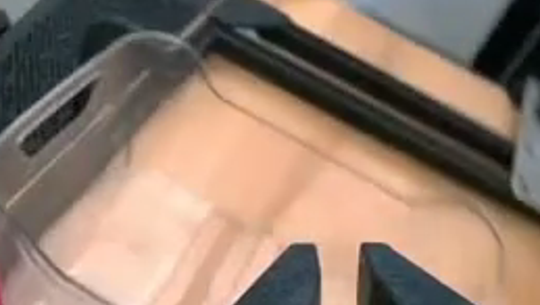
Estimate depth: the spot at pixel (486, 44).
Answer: About 146.6 centimetres from the camera.
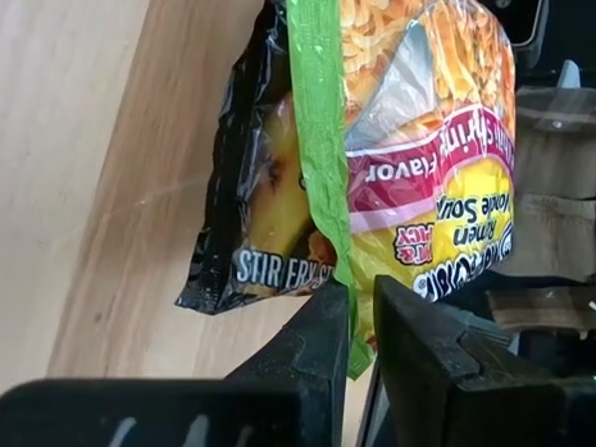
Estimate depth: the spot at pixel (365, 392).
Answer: About 23.6 centimetres from the camera.
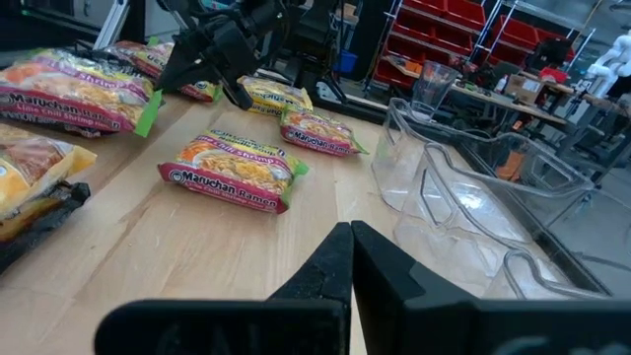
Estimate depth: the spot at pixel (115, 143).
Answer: About 35.9 centimetres from the camera.
